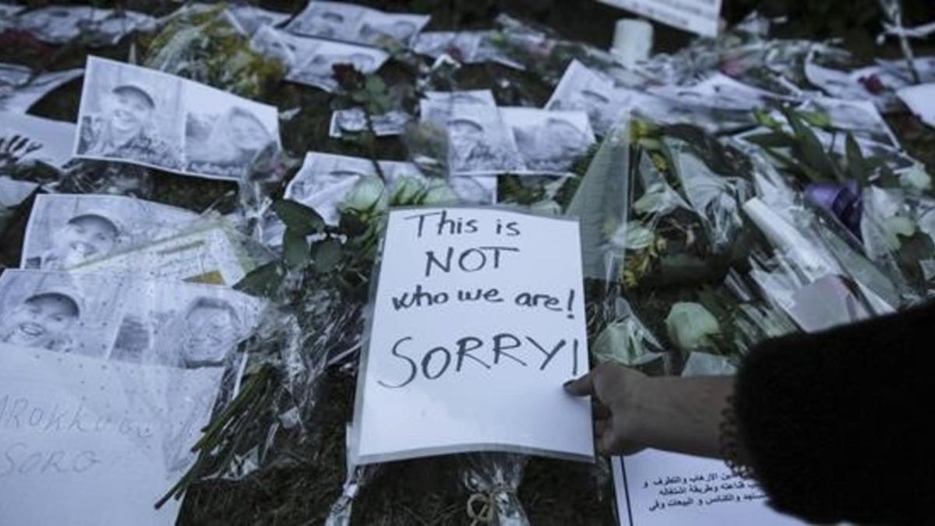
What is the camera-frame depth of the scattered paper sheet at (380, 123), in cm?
154.2
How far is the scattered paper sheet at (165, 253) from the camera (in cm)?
118.6
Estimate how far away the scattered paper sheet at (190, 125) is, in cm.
140.7
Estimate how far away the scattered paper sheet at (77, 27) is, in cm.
174.5
